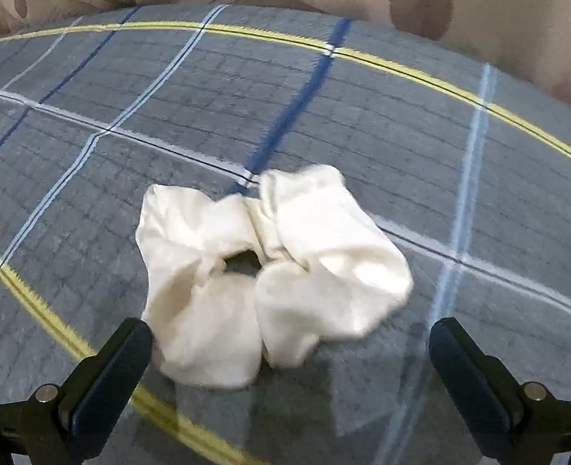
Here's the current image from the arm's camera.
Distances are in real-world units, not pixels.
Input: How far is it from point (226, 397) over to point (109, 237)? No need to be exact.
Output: ~9 centimeters
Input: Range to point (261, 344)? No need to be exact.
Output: 10 centimeters from the camera.
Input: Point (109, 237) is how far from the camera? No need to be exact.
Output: About 14 centimeters.
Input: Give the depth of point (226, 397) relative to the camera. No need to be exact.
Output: It's 11 centimeters away.
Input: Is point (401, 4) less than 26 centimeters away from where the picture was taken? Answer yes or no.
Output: yes
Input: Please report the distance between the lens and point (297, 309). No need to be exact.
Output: It's roughly 10 centimeters from the lens.
